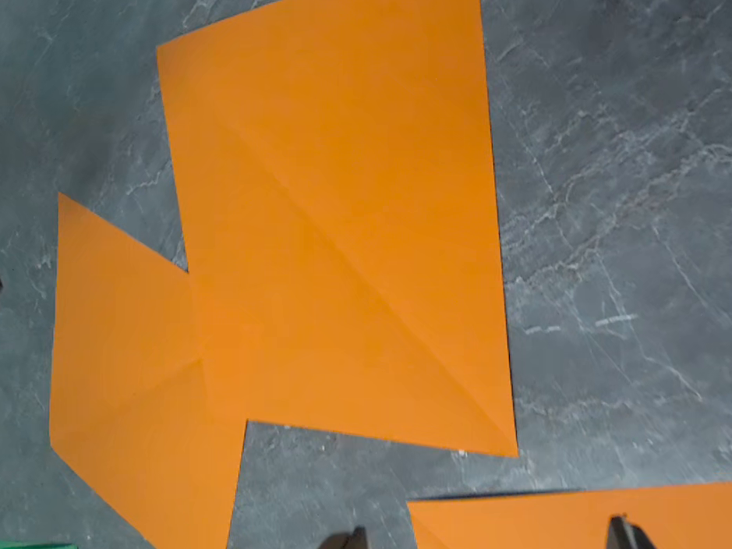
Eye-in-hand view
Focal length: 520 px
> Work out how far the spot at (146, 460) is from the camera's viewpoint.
38.1 centimeters
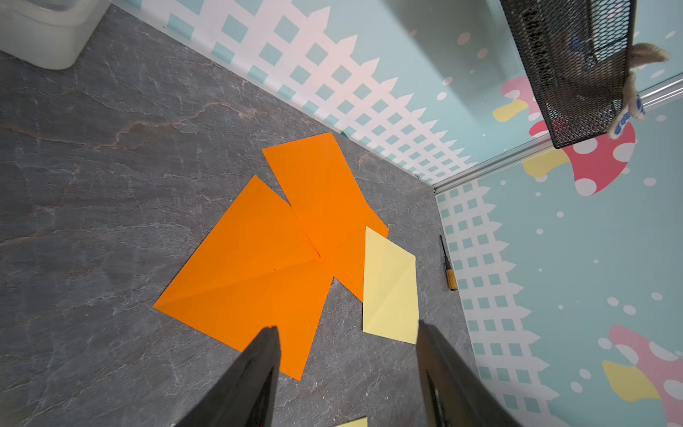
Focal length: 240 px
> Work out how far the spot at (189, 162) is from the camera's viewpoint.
29.6 centimeters
